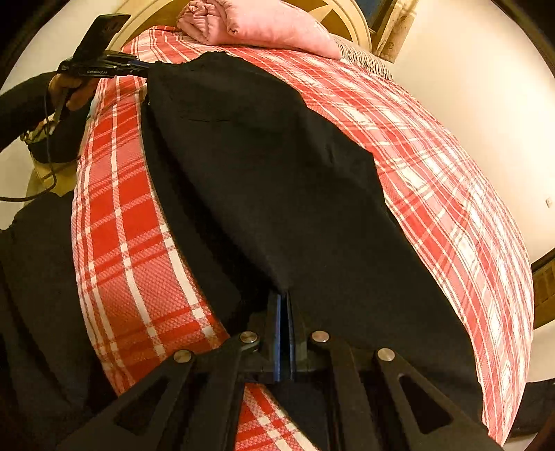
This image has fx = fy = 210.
Can you tell how far point (146,363) is from the camera?
=> about 0.107 m
Estimate depth: point (128,211).
=> about 0.152 m
I'm trying to figure out if point (183,246) or point (345,401) is closer to the camera. Which?
=> point (345,401)
Depth reading at point (429,358)?
=> about 0.124 m
